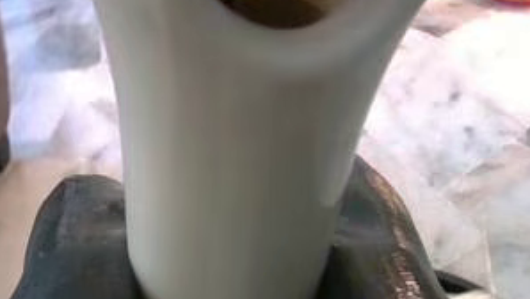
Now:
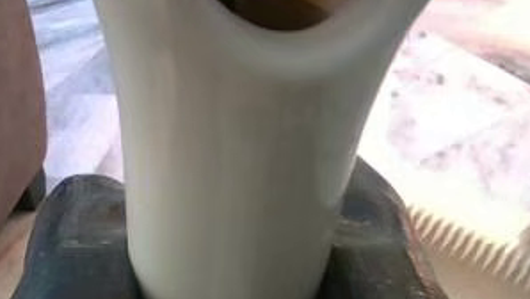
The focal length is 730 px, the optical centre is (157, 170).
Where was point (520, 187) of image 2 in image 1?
[422, 111]
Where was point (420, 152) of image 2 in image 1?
hidden
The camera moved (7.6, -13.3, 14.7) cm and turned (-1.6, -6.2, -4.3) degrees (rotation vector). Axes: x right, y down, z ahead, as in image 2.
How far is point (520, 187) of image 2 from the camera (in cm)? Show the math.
Same point in image 1: (422, 111)
Lens distortion: small
Without the rotation = (422, 111) rotated by (1.6, 6.2, 4.3) degrees = (521, 111)
Shift in y = 111 - 187 = -76 px
Pixels from centre = 111 - 170 = -59 px
Depth = (focal length · move down - pixels from centre · move ahead) / shift = (730 · (-13.3) - (-59) · 14.7) / (-76) = (-9709 - (-867.3)) / (-76) = -8841.7 / (-76) = 116.3 cm
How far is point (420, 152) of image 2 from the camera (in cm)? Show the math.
Same point in image 1: hidden, so can't triangulate
Estimated depth ≈ 127.2 cm
